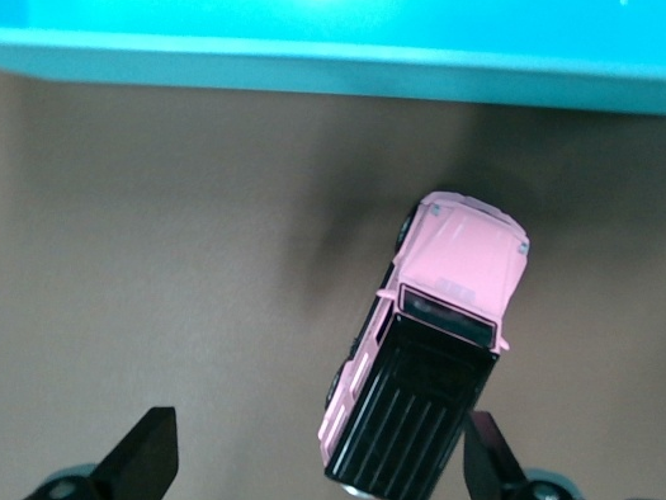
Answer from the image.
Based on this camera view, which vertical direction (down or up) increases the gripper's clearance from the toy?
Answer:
Down
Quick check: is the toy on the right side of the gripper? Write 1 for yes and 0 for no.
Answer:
1
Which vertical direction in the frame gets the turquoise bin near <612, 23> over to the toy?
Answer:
Down
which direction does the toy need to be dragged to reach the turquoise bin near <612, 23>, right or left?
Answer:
Right
